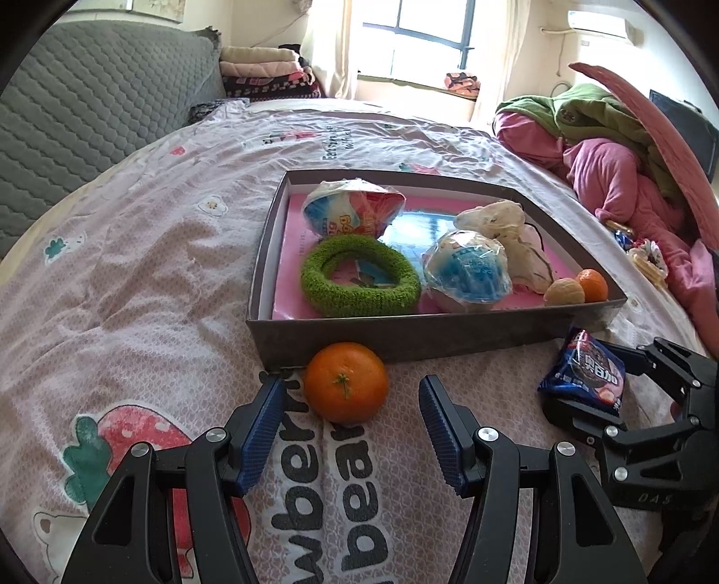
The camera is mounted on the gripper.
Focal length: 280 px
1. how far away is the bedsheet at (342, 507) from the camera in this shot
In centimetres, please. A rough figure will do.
9 cm.
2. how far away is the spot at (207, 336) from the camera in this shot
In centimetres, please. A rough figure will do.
15 cm.
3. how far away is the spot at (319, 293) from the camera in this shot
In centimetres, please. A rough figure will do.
15 cm.
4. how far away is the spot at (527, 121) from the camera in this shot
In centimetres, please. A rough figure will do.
66 cm.
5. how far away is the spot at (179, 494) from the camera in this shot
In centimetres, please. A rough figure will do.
8 cm.
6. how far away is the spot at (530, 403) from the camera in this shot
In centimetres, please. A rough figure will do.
13 cm.
